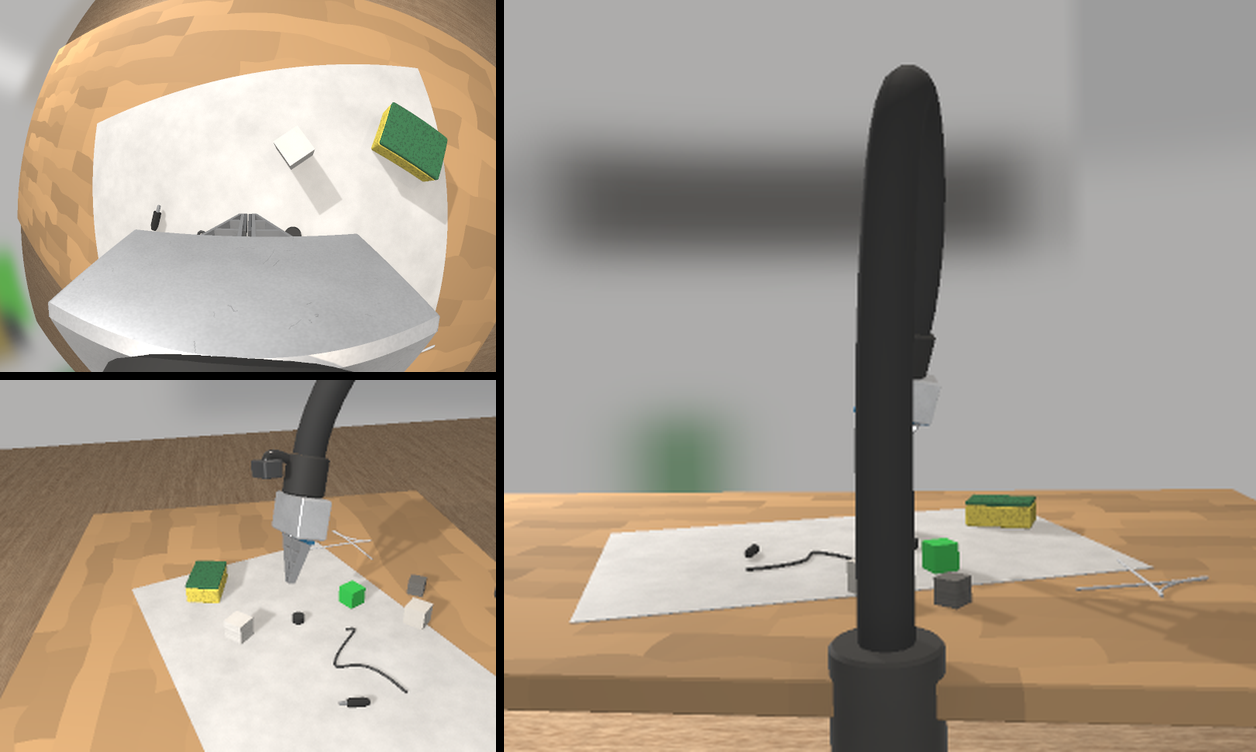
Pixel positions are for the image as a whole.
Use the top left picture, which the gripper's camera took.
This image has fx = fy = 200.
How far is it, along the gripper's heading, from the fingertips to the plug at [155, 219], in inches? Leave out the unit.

4.4

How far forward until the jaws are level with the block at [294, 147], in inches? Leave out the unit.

2.9

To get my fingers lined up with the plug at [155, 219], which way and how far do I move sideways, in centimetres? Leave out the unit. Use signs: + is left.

13.6

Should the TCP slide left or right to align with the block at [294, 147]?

right

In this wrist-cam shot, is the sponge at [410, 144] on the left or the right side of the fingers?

right

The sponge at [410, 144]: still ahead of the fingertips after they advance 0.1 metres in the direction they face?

No

